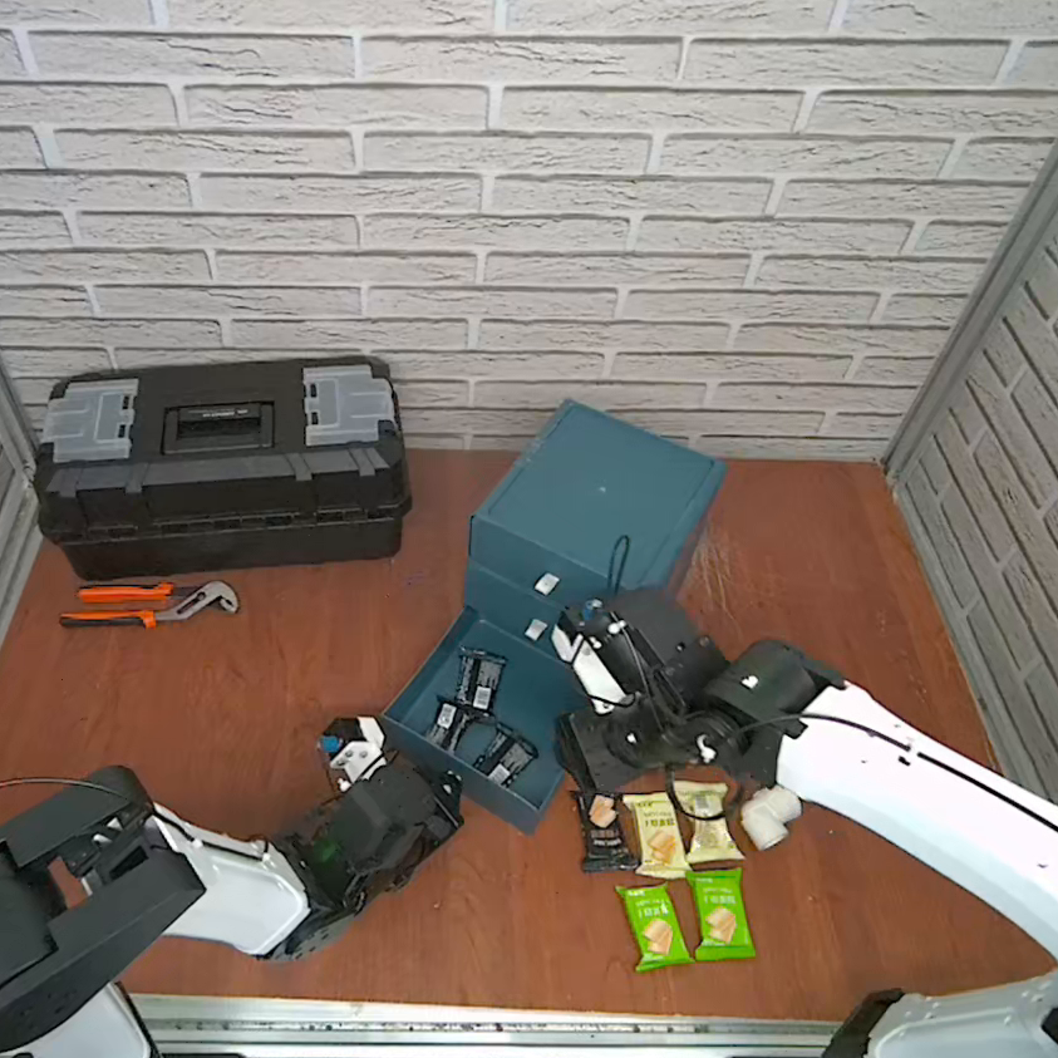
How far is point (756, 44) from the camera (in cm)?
85.8
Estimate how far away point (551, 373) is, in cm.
116.3
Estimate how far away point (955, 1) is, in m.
0.833
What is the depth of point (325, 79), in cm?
88.6
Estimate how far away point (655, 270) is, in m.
1.050
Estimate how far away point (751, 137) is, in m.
0.932
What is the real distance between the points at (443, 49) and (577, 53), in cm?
12.8
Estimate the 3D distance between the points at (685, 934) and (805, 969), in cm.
11.2
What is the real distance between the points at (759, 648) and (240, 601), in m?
0.648
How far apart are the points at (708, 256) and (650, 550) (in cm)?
40.5
